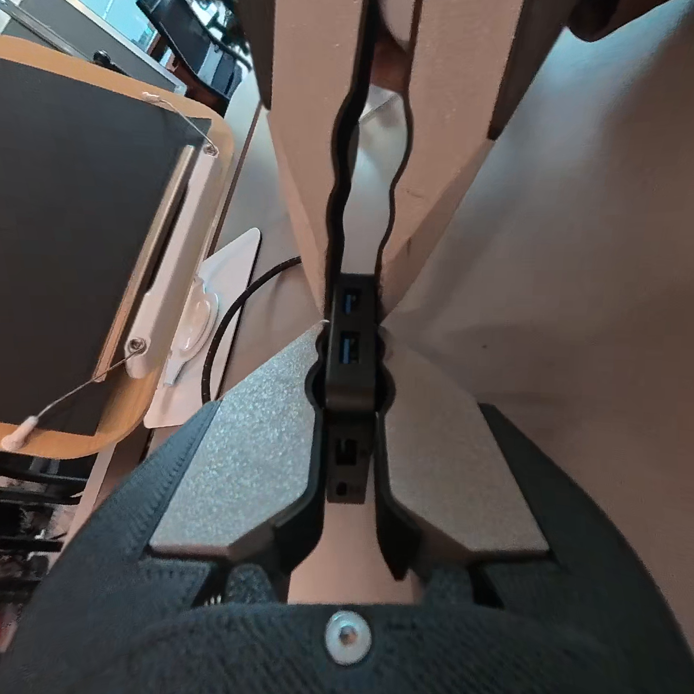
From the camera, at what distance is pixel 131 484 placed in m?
0.07

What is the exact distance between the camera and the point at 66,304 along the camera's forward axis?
0.899ft

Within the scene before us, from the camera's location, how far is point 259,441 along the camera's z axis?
8.3 cm

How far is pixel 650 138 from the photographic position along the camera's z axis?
17.4cm

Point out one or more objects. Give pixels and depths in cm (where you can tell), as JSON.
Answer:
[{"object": "grey table", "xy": [619, 301], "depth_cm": 15.6}, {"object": "black switch", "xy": [348, 382], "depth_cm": 10.0}, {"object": "black cable", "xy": [229, 316]}]

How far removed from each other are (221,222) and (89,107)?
0.22 meters

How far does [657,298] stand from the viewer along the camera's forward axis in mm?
147

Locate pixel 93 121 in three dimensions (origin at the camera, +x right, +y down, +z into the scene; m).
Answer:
(-0.209, -0.184, 0.336)

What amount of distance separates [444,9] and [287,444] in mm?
115

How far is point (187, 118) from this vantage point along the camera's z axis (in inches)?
14.24

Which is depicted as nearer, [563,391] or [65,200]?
[563,391]

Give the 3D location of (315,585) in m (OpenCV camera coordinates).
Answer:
(-0.017, 0.127, 0.203)

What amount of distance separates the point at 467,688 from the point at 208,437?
64 millimetres

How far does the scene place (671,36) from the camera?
0.613 feet

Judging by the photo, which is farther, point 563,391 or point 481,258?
point 481,258

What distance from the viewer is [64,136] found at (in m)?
0.33

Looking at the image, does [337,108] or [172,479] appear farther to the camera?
[337,108]

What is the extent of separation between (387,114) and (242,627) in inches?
15.14
